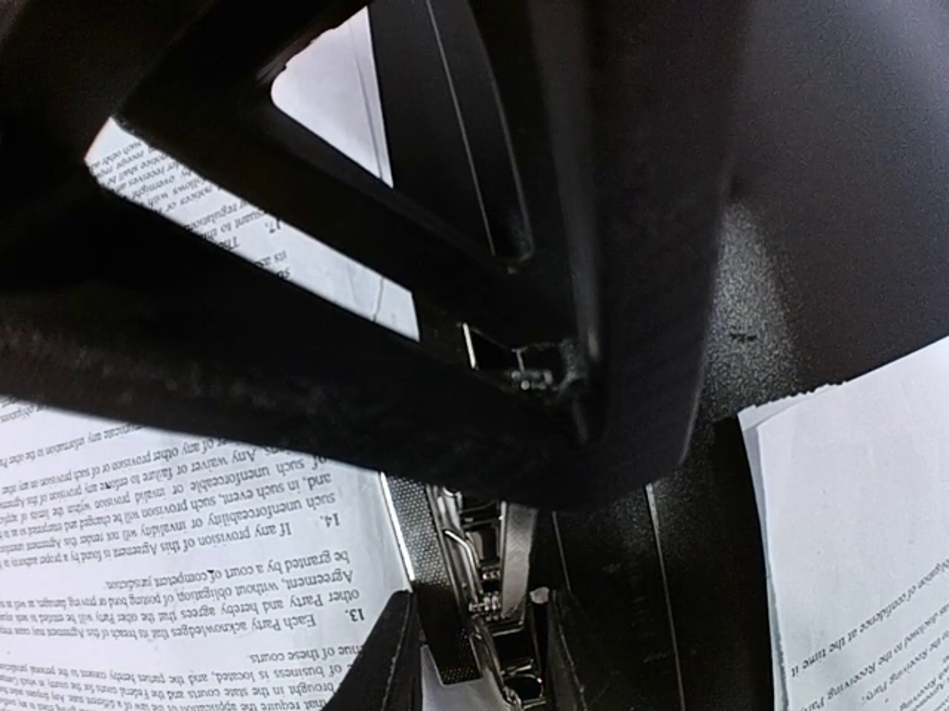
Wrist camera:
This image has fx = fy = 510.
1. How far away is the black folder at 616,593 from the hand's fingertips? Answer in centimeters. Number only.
2.8
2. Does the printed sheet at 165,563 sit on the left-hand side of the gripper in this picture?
Yes
